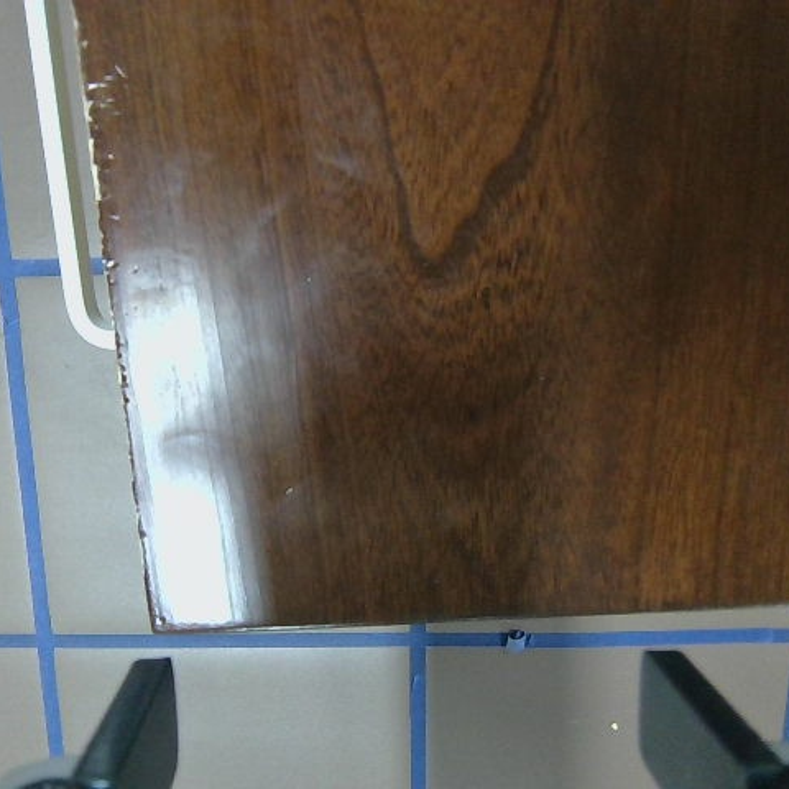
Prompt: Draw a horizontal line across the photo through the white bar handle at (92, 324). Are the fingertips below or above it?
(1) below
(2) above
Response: 1

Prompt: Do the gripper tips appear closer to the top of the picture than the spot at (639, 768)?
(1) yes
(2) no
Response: 1

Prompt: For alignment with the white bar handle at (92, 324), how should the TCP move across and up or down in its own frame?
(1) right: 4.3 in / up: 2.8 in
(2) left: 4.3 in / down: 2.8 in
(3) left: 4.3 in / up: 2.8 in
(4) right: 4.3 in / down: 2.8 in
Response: 3

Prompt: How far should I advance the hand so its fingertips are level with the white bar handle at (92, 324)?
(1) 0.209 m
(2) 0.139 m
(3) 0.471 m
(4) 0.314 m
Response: 2

